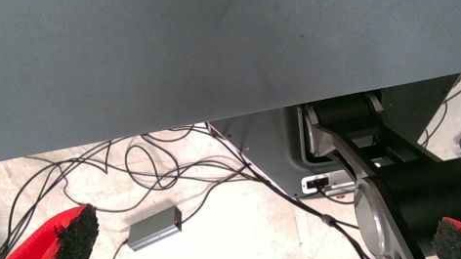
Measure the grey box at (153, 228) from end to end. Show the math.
Actual size ~ 22.1 cm
Edge pixels: (129, 239), (181, 216)
Size in pixels = sqrt((181 - 129)**2 + (239 - 216)**2) = 57 px
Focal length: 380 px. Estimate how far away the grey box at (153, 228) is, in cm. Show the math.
Depth = focal length * actual size / size in pixels = 380 * 22.1 / 57 = 147.3 cm
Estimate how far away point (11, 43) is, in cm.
18.9
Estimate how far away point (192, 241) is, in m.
1.534
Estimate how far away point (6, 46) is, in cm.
19.0
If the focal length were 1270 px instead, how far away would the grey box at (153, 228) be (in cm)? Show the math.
Depth = focal length * actual size / size in pixels = 1270 * 22.1 / 57 = 492.4 cm
